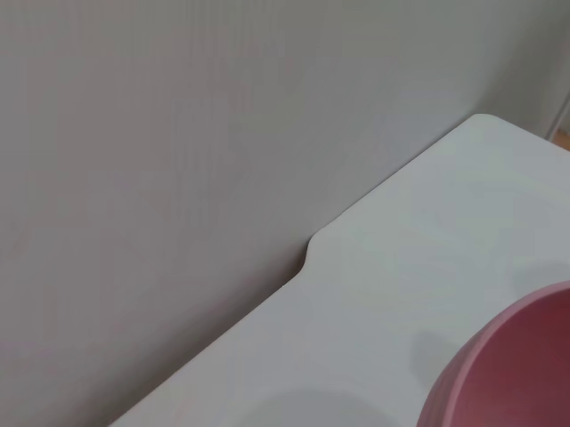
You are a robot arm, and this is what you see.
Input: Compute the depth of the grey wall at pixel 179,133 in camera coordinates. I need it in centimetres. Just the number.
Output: 33.1
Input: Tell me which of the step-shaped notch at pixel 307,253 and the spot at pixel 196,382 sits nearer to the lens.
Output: spot at pixel 196,382
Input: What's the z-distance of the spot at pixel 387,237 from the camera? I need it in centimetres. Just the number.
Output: 57.8
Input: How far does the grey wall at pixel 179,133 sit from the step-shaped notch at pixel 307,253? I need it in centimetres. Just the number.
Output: 25.3
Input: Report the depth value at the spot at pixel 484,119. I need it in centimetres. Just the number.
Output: 77.2
